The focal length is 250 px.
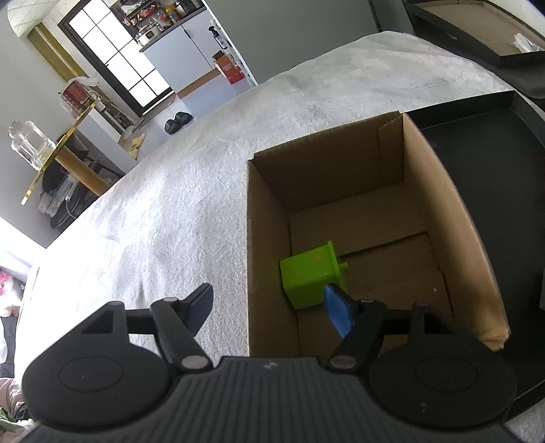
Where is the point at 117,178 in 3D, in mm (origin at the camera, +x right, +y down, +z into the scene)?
(-1044, -334, 1508)

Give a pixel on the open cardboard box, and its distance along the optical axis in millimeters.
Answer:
[443, 191], 147 millimeters

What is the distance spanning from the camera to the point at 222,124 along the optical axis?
53.2 centimetres

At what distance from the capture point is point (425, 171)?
0.171 meters

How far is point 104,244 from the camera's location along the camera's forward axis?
1.668 feet

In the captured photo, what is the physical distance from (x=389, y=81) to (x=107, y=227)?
27.44 inches

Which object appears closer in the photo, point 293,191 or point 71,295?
point 293,191

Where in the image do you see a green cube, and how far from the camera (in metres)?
(312, 278), 0.189 metres

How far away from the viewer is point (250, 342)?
5.45 inches

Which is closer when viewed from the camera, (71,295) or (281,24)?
(71,295)

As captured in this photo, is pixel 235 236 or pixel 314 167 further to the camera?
pixel 235 236

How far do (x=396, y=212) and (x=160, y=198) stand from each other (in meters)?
0.431

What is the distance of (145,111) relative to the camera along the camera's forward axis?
2695mm

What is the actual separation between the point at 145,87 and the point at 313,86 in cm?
292.3

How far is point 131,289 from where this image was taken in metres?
0.365

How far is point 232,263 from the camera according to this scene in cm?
29.7

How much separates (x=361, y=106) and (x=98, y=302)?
23.49 inches

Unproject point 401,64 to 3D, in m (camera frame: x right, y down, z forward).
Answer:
(0.258, -0.315, 0.368)

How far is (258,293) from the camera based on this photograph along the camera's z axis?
0.160 m
